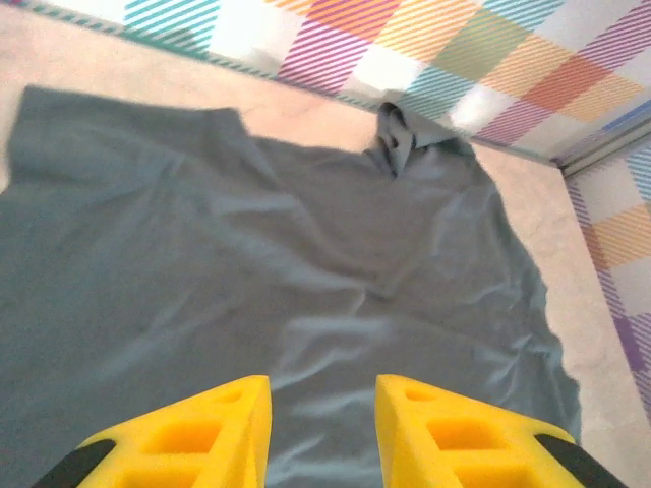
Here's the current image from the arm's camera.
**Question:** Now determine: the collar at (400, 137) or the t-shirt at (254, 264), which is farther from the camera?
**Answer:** The collar.

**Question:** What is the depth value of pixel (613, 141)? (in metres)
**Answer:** Approximately 0.691 m.

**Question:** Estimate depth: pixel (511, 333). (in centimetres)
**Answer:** Approximately 50.5 cm.

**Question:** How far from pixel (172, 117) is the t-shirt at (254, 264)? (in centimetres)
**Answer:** Approximately 17.1 cm.

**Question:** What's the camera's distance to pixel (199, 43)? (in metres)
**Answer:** Approximately 0.444 m.

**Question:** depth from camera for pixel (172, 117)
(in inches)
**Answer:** Approximately 15.7 in.

